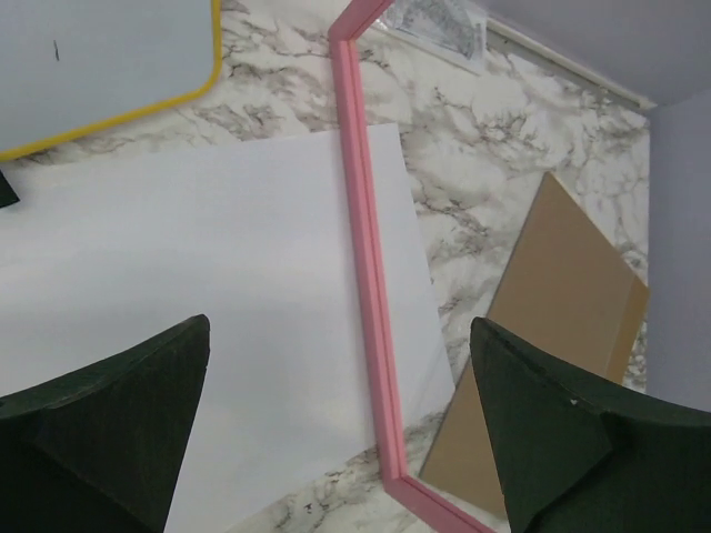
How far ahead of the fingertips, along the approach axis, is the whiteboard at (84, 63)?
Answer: 7.1 in.
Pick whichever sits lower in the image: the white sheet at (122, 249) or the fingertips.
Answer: The fingertips.
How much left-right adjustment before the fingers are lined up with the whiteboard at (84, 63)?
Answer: Left 6.2 in.
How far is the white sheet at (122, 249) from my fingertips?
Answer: 9.1 in.
